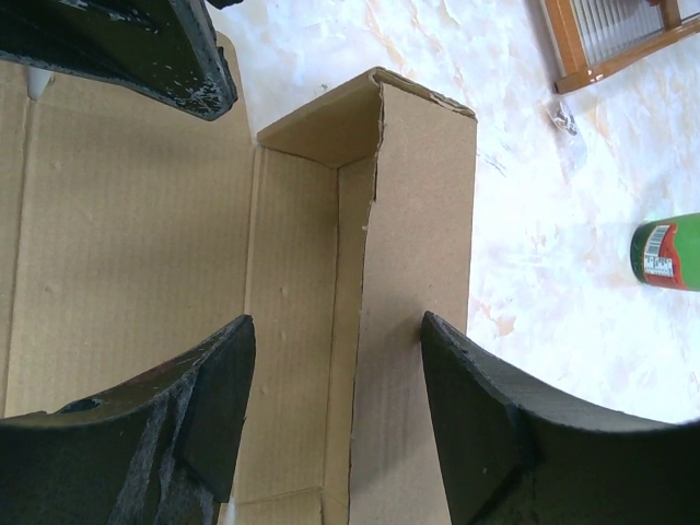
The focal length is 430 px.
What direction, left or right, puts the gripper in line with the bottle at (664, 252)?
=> Right, as far as I can tell.
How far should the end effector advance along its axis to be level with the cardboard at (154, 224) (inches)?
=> The cardboard at (154, 224): 2.2 inches.
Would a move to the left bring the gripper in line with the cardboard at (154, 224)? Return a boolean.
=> true
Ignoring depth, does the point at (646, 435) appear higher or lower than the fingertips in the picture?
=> The point at (646, 435) is lower in the picture.
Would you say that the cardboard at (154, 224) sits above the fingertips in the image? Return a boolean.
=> True.
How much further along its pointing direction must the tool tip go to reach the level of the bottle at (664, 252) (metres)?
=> 0.162 metres along the approach axis.
